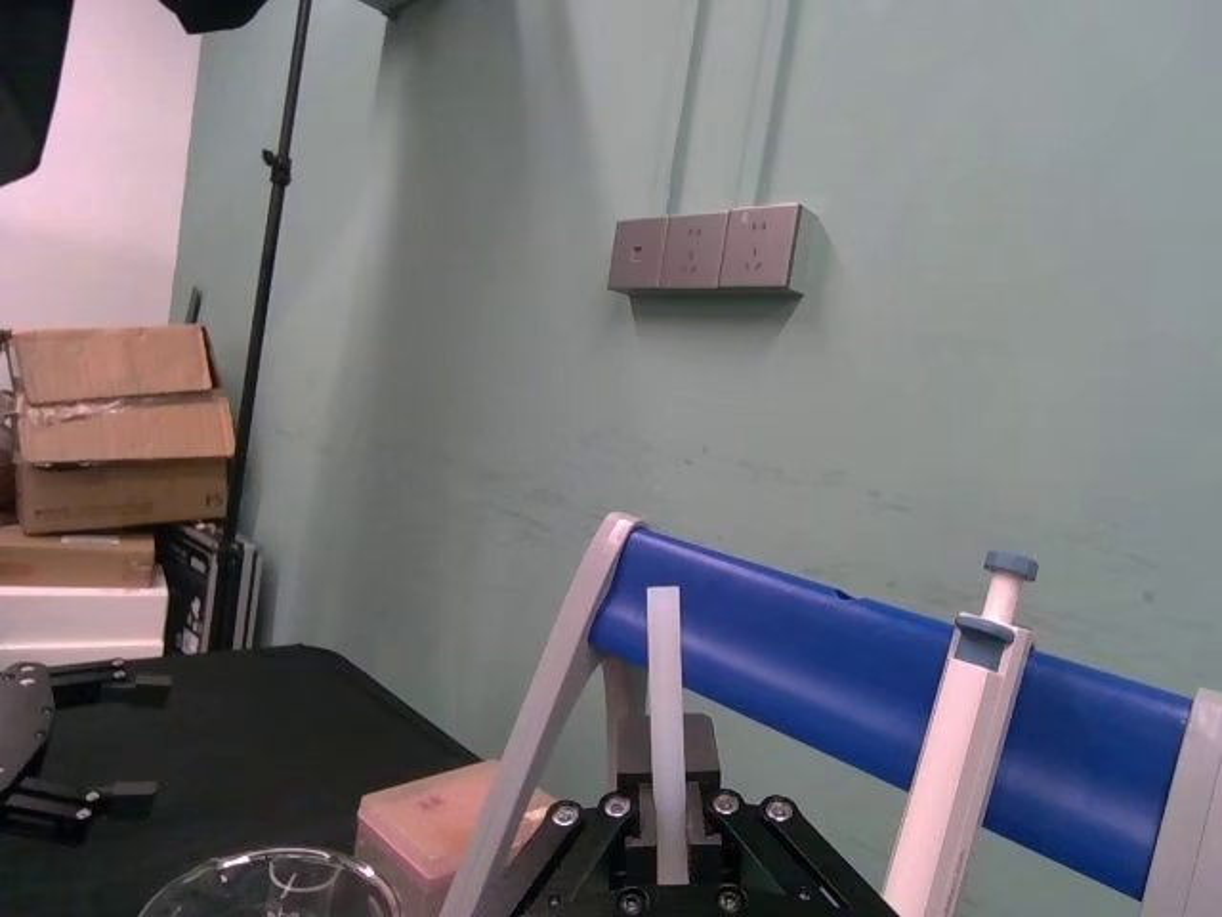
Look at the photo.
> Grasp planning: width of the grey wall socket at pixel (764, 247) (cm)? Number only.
9.3
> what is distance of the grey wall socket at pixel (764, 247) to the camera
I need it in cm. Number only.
79.7
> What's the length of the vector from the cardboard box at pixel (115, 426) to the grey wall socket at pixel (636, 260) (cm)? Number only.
136.0
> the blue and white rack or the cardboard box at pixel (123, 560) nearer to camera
blue and white rack
